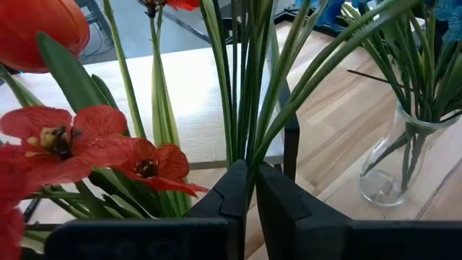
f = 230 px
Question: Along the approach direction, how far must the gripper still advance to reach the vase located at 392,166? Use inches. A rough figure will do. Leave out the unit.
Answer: 6

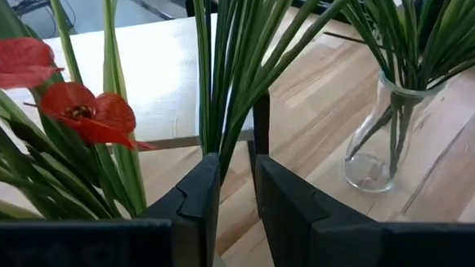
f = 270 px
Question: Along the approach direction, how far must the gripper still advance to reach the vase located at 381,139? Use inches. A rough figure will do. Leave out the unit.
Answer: 6

